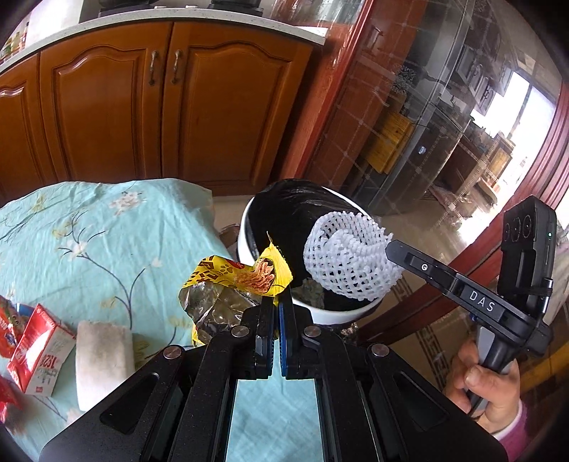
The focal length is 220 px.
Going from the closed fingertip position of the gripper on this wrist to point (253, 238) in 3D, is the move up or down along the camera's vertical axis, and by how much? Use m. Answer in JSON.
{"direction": "up", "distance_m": 0.030}

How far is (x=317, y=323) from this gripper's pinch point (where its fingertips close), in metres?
0.103

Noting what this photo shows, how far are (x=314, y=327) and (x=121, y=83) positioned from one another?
73.9 centimetres

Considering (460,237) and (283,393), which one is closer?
(283,393)

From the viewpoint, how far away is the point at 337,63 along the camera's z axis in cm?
52.9

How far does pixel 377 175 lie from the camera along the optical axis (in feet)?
3.414

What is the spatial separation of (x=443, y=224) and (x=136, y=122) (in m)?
0.875

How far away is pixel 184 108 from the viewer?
57.3 centimetres

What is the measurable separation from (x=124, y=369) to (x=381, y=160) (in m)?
1.180

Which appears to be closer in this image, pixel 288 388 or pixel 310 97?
pixel 288 388

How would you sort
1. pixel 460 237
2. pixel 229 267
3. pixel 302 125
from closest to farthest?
pixel 229 267
pixel 460 237
pixel 302 125

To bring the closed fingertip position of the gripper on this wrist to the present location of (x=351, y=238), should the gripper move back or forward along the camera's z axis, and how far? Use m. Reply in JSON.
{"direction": "forward", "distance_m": 0.047}

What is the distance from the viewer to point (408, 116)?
83.9cm

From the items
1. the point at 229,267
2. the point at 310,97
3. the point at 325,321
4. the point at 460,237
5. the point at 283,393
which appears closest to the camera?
the point at 229,267

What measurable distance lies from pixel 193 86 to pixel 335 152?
49.2 cm

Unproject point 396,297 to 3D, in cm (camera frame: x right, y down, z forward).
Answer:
(57.2, 29.9, 87.5)

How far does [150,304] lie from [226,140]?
26.97 inches

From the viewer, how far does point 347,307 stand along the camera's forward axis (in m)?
0.228

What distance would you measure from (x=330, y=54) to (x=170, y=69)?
536 mm

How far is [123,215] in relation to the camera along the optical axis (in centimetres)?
23.3

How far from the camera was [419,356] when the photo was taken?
67.9 cm

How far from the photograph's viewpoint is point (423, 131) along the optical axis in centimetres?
79.3

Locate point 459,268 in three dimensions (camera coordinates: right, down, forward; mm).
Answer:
(352, 66, 300)

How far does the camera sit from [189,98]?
0.554 meters

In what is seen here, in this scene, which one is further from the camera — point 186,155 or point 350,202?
point 186,155

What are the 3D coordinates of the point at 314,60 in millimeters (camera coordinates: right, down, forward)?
(147, -625, 603)

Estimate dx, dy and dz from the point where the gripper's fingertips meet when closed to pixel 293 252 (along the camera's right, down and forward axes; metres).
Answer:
(0.030, -0.006, 0.201)
